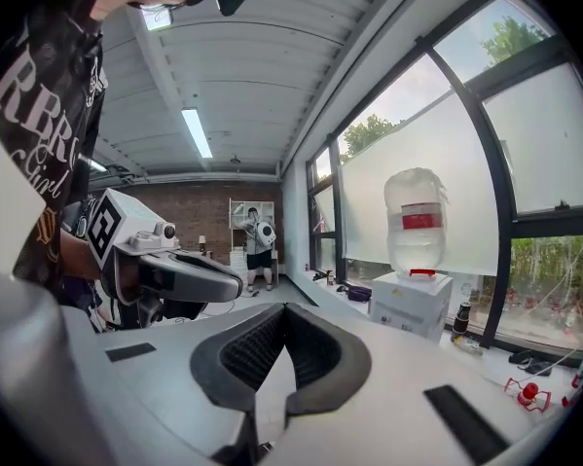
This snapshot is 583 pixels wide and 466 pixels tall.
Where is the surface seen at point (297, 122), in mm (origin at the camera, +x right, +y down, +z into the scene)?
(107, -1831, 2097)

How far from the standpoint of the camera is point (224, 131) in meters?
2.109

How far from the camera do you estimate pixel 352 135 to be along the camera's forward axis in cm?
165.2

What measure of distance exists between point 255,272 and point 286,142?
263.2cm

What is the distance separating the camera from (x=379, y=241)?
1.398 metres

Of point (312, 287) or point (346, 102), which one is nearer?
point (346, 102)

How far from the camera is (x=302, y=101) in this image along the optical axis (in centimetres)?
167.0

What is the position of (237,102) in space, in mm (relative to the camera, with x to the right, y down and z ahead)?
(-724, -1803, 1563)

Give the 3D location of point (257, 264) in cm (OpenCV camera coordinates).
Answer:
(-63.7, 58.6, 268.5)

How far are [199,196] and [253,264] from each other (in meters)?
2.254

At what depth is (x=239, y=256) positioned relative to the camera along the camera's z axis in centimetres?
290.3

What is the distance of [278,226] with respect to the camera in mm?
3675

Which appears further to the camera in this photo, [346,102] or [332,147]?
[332,147]

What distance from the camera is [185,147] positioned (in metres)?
2.283

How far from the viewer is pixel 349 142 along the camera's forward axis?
1.729 m

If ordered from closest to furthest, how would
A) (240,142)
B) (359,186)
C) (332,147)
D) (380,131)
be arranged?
(380,131) < (359,186) < (332,147) < (240,142)

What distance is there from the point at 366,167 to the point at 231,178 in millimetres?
2940

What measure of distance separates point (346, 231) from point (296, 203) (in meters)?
1.262

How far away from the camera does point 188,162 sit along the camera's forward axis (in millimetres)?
2822

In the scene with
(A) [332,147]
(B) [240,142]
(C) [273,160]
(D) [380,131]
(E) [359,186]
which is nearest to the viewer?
(D) [380,131]

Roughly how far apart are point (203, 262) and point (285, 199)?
11.135ft

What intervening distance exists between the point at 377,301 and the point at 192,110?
2417 mm
